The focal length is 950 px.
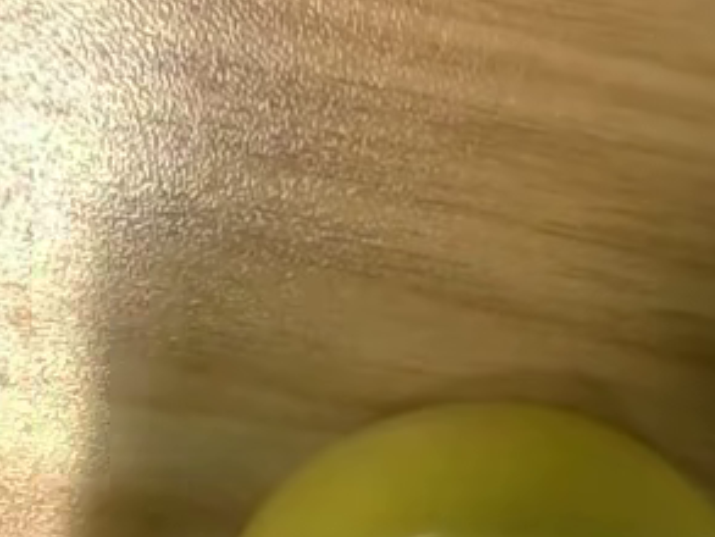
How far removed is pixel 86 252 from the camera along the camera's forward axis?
0.084 meters

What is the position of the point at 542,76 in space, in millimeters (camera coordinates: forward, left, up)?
(75, -15, 15)

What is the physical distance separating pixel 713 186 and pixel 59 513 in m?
0.067

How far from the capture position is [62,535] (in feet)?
0.307

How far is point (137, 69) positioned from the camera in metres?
0.079

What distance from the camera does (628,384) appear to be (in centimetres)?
8.3

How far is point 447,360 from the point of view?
0.084 m

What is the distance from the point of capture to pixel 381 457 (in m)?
0.075

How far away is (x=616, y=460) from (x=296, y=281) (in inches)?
1.22

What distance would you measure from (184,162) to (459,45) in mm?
24

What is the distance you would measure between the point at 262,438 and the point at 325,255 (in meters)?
0.019

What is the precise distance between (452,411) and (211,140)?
30 millimetres

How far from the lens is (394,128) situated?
3.07 inches

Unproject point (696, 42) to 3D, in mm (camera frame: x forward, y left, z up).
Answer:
(73, -27, 18)

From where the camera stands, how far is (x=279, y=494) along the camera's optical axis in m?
0.083

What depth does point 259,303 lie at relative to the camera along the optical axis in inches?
3.31

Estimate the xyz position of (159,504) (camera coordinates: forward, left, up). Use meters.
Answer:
(0.091, 0.018, -0.022)
